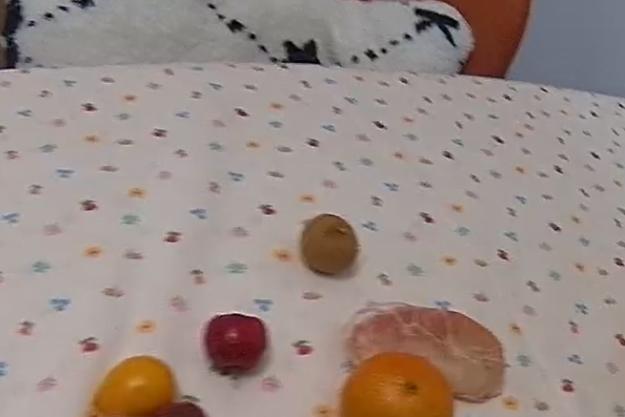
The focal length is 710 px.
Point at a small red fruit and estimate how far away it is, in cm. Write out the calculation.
Position in the image: (234, 342)
Endpoints: (203, 344), (269, 344)
Apparent span = 269 − 203 = 66 px
Real span ≈ 2.5 cm
Depth = focal length × real span / apparent span = 710 × 2.5 / 66 = 26.9 cm
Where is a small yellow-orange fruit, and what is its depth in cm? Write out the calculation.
Position in the image: (134, 386)
Endpoints: (101, 413), (167, 366)
Apparent span = √((167 − 101)² + (413 − 366)²) = 81 px
Real span ≈ 2.9 cm
Depth = focal length × real span / apparent span = 710 × 2.9 / 81 = 25.4 cm
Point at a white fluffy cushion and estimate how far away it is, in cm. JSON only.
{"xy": [234, 10], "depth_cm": 65.0}
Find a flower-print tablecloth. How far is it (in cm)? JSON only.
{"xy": [43, 174], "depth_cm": 34.2}
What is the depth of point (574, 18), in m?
1.239
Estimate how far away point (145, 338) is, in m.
0.283
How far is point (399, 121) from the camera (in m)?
0.430
